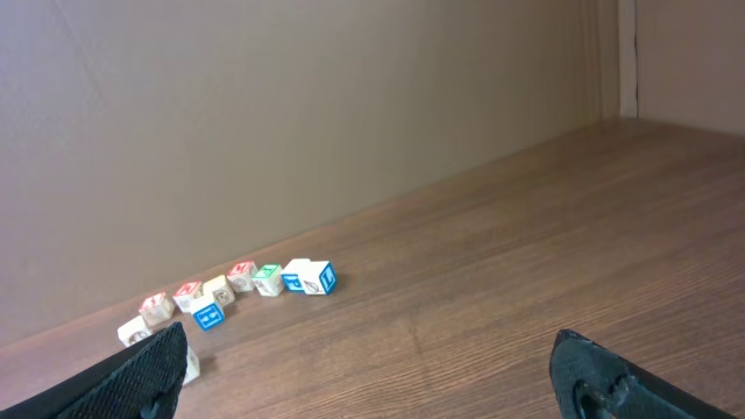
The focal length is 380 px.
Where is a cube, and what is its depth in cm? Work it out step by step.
Position in the image: (268, 278)
Endpoints: (268, 264), (268, 296)
Size in pixels = 296 − 264 = 32 px
Actual size ≈ 4.1 cm
Distance = focal length × actual size / size in pixels = 380 × 4.1 / 32 = 48.7 cm
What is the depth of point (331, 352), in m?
0.369
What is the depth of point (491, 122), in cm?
62.5
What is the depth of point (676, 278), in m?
0.315
